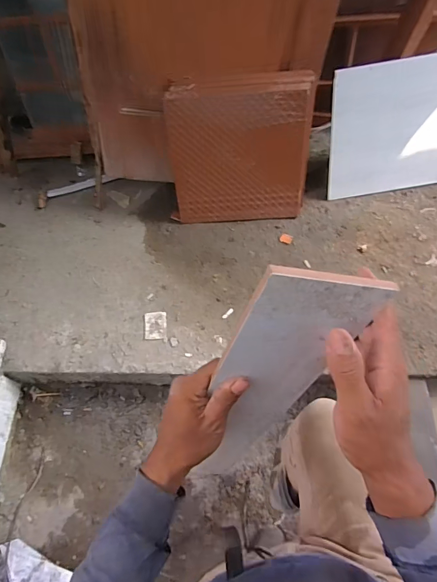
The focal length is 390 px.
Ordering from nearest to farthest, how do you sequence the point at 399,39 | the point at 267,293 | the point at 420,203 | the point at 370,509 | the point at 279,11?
the point at 267,293
the point at 370,509
the point at 279,11
the point at 399,39
the point at 420,203

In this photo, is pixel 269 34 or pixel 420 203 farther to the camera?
pixel 420 203

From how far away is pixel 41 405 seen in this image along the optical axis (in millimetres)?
1611

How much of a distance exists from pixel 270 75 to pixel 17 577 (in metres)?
2.03

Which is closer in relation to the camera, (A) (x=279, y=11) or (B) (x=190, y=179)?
(A) (x=279, y=11)

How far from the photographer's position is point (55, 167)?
193.9 centimetres

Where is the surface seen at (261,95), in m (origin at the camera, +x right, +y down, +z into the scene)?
(0.153, -0.704, 1.389)

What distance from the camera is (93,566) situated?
0.37 metres

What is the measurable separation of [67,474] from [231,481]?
0.65m

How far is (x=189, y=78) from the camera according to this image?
4.676ft

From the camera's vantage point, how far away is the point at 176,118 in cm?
143.2

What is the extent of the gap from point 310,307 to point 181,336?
1.19 m

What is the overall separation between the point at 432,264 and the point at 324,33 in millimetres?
953

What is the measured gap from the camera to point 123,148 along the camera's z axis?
1633 mm

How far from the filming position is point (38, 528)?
57.18 inches

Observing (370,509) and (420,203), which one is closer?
(370,509)

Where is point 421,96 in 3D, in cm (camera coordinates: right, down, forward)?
(82.7, -79.5, 157.2)

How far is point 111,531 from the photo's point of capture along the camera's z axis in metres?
0.38

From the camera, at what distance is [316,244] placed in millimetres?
1641

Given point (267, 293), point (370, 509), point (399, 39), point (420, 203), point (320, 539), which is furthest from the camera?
point (420, 203)

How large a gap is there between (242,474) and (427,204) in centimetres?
140.0

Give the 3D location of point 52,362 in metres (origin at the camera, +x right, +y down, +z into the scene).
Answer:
(-0.636, 0.274, 1.476)

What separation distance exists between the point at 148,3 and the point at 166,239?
831 millimetres
